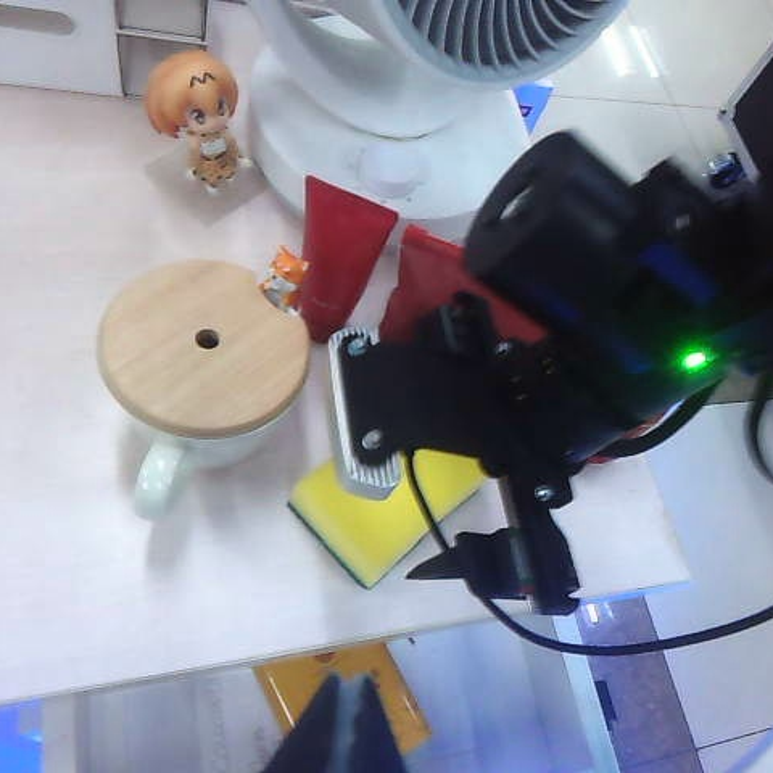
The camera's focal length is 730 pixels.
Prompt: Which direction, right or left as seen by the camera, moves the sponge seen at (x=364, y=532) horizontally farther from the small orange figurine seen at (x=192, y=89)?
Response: Right.

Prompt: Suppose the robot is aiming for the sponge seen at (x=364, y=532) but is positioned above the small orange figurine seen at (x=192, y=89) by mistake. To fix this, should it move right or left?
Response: Right.

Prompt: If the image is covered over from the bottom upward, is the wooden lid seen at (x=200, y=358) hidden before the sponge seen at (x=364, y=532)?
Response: No.

